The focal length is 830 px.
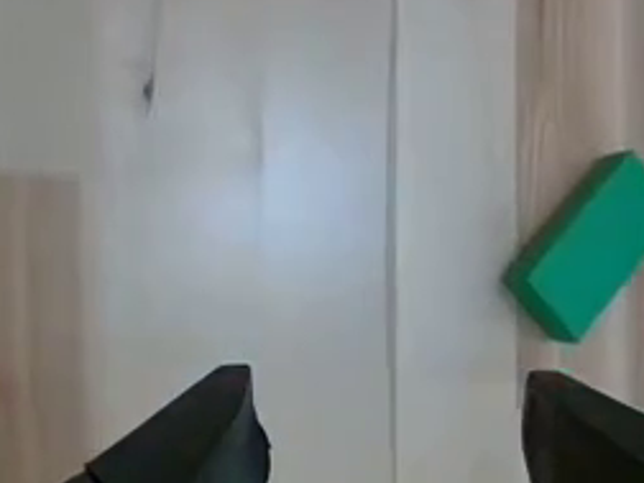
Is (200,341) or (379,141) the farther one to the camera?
(379,141)

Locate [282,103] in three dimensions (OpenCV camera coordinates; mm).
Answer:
(-12, -41, 247)

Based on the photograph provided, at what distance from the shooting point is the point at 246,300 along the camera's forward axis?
0.24 metres

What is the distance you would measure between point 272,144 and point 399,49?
53 mm

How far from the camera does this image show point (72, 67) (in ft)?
0.74

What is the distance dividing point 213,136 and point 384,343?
8.1cm

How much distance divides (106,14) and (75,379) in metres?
0.10

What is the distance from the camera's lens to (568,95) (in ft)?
0.93

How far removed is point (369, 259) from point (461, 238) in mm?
33

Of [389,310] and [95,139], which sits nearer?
[95,139]

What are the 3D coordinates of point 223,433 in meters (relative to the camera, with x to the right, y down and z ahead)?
(-0.010, 0.019, 0.084)

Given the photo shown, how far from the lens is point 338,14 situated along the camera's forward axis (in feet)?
0.84

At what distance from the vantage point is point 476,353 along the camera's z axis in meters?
0.27

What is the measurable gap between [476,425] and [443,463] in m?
0.02

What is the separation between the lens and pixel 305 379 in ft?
0.81

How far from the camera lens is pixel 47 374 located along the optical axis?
221 millimetres

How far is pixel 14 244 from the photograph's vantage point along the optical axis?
22.0 centimetres

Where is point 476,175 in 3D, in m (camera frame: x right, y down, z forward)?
(0.050, -0.021, 0.270)

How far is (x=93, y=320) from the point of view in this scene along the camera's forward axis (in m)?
0.23

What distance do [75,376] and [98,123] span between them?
0.227 feet
